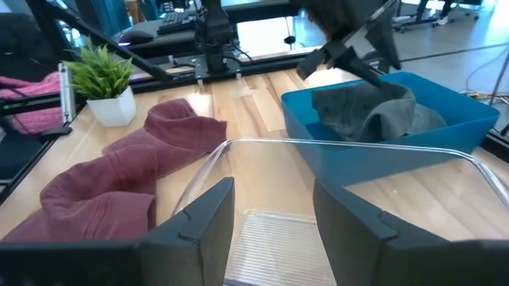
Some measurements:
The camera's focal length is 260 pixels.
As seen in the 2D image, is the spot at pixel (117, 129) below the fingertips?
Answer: No.
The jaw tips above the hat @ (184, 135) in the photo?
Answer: No.
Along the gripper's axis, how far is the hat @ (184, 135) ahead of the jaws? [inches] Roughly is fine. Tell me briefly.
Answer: That'd be 12 in.
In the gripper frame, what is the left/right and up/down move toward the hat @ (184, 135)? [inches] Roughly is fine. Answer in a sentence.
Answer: It's 5 in to the left and 3 in down in the gripper's frame.
